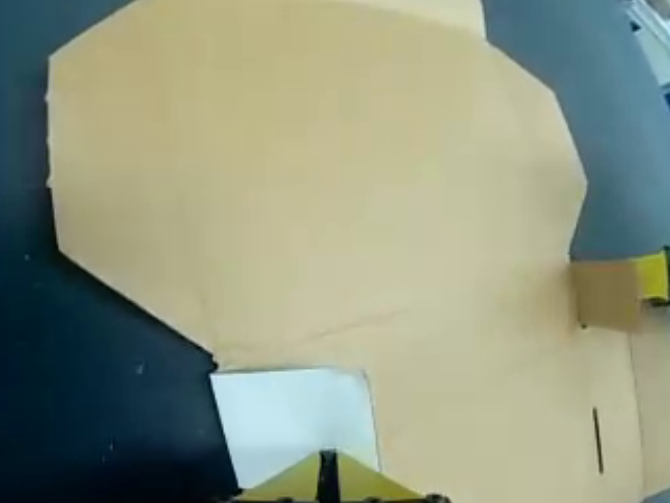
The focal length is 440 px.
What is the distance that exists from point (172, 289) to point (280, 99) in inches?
3.05

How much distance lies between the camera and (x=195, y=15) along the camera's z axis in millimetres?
141

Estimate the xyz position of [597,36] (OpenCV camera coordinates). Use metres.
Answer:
(0.289, -0.248, 0.384)

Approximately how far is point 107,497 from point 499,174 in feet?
0.683

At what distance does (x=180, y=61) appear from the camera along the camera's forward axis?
0.440 ft

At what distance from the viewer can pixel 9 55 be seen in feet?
0.342

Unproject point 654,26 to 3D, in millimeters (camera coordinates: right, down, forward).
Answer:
(1016, -766, 1001)

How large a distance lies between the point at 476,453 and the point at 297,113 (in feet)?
0.488

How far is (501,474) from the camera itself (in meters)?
0.164

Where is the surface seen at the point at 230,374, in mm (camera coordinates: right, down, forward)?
(-30, 35, 119)

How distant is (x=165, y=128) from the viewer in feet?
0.413

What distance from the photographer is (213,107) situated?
0.136 m

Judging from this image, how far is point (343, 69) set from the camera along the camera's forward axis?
6.66 inches

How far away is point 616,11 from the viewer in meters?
0.503

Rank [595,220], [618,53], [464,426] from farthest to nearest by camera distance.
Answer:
[618,53]
[595,220]
[464,426]

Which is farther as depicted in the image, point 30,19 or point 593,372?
point 593,372

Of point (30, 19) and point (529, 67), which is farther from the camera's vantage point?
point (529, 67)

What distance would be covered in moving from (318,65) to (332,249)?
75mm

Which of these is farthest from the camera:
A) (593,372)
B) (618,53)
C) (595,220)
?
(618,53)

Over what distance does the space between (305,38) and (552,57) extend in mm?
224

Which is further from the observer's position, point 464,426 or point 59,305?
point 464,426

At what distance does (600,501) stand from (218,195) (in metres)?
0.271

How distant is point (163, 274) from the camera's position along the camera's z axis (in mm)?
116
